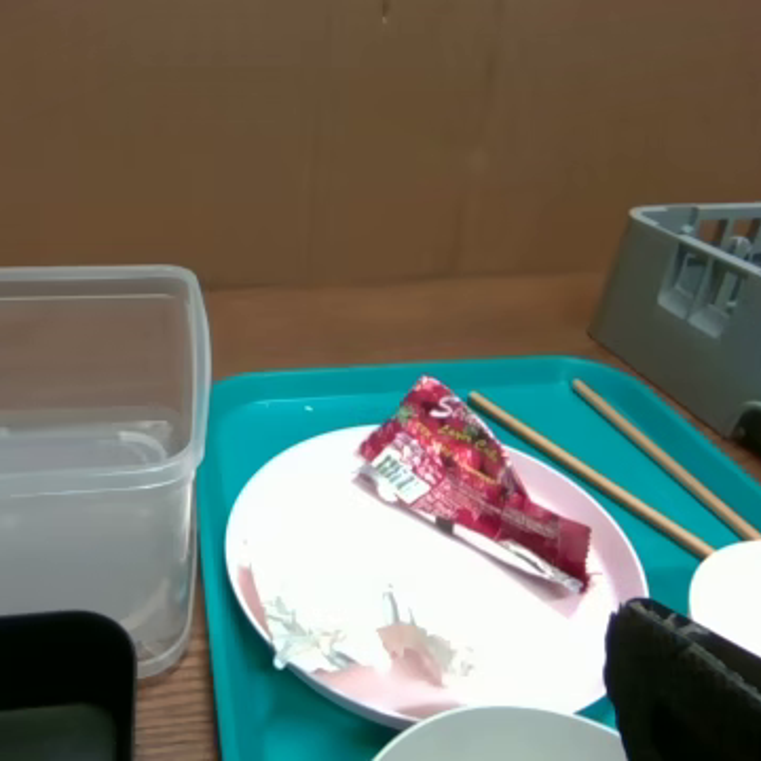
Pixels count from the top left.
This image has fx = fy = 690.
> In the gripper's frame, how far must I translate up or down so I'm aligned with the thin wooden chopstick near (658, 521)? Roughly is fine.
Down 15 cm.
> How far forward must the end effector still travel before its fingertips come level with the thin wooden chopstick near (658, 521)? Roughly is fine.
22 cm.
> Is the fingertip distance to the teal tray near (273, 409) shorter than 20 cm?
No.
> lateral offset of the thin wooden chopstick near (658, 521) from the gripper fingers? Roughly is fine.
Right 20 cm.
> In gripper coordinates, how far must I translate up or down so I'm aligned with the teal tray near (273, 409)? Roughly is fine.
Down 14 cm.
